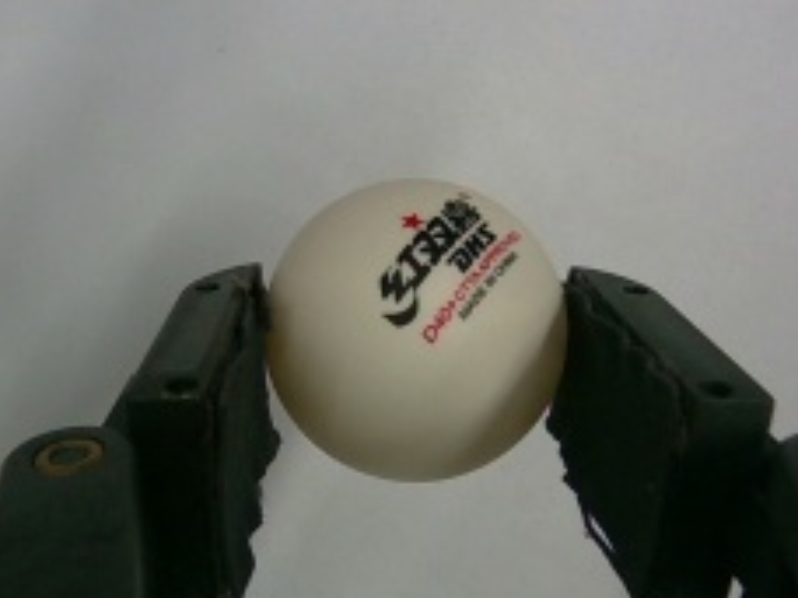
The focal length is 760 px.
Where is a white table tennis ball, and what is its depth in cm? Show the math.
Pixel: (418, 295)
Edge pixels: (416, 180), (416, 477)
Size in pixels = 477 - 180 = 297 px
Actual size ≈ 3.8 cm
Depth = focal length × actual size / size in pixels = 760 × 3.8 / 297 = 9.7 cm
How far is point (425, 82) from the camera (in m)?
0.186
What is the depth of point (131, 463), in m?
0.070
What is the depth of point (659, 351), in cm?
8.0
